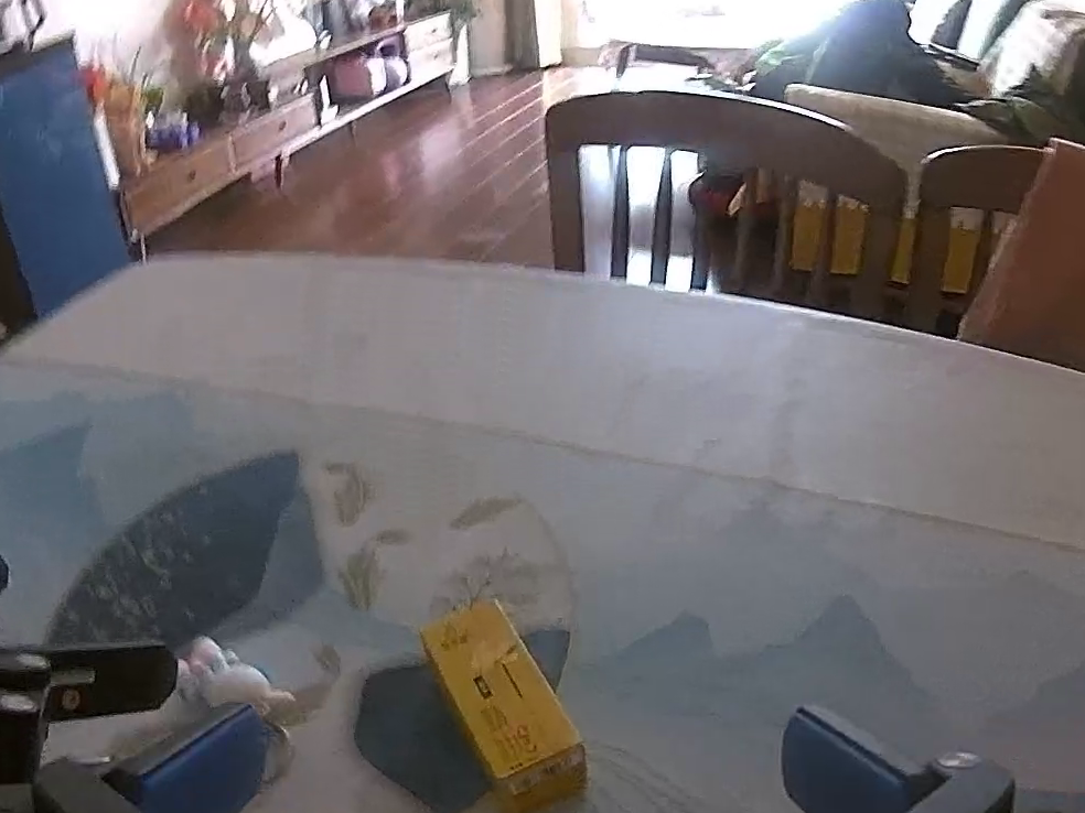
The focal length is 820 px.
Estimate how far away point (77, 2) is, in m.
2.038
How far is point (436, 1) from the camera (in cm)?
373.3
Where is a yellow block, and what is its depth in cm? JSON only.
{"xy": [507, 722], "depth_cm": 25.2}
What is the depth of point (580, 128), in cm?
88.3
